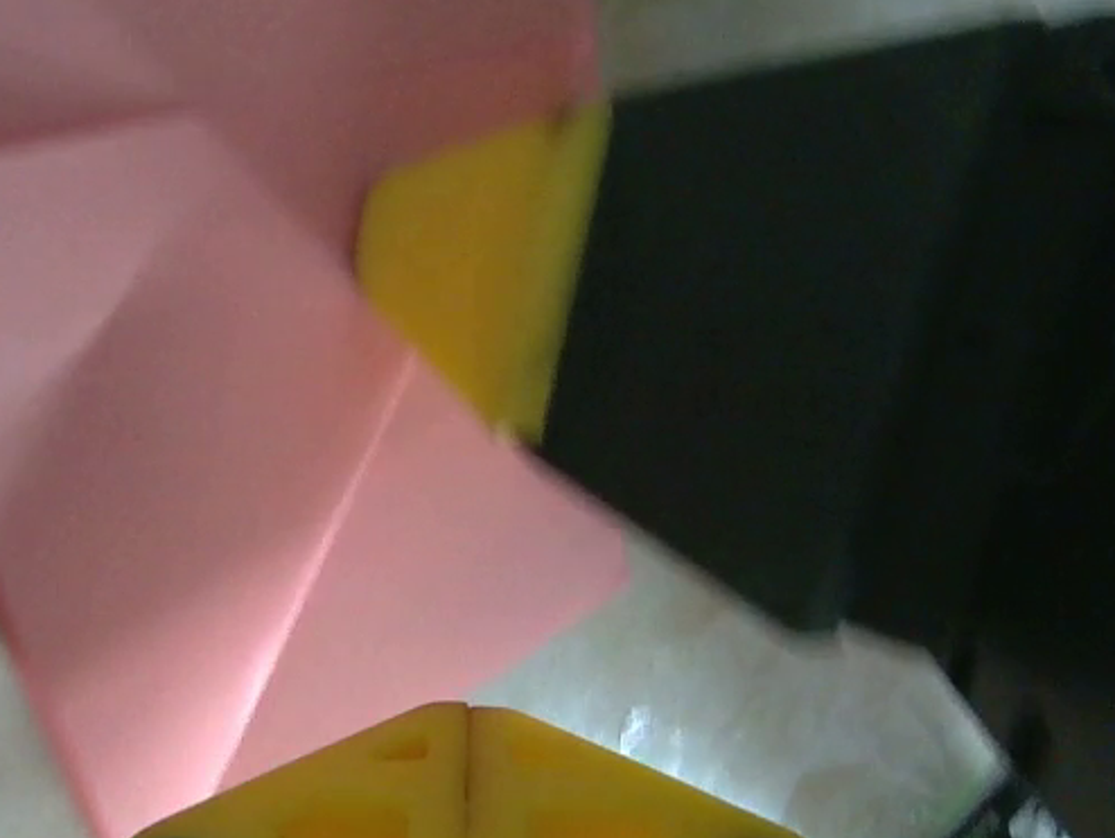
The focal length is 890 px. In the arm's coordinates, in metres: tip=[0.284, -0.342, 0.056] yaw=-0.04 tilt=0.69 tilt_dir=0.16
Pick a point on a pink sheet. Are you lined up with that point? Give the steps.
Pink sheet: at (93, 114)
Spot straight below the gripper: (289, 602)
Error right in the picture ≈ -0.019 m
Error up in the picture ≈ 0.064 m
Picture right, in the arm's axes = (cos(yaw), sin(yaw)) = (cos(-0.04), sin(-0.04)) = (0.999, -0.040)
Picture up, in the arm's axes = (-sin(yaw), cos(yaw)) = (0.040, 0.999)
Move = error right · picture right + error up · picture up = -0.019 · (0.999, -0.040) + 0.064 · (0.040, 0.999) = (-0.016, 0.065) m
New position = tip + move = (0.284, -0.342) + (-0.016, 0.065) = (0.268, -0.277) m
Distance to move = √((-0.016)² + 0.065²) = 0.067 m
Lined up (within 0.02 m)? 0.067 ≥ 0.02, so no
